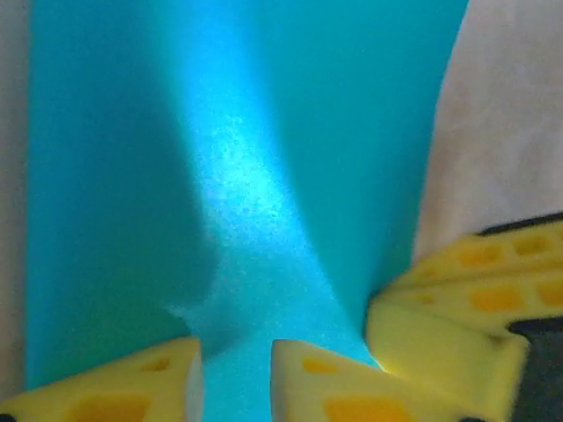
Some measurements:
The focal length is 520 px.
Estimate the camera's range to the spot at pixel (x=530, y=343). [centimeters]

Somewhere near 10.0 cm.

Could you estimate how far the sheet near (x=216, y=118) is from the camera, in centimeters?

Looks like 8.1 cm.

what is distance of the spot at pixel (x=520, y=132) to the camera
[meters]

I'd estimate 0.161 m.

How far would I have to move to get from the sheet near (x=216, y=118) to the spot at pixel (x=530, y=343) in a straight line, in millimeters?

Roughly 71 mm in a straight line.

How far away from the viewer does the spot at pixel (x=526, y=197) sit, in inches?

The depth is 7.0 in.

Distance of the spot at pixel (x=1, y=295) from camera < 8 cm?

yes

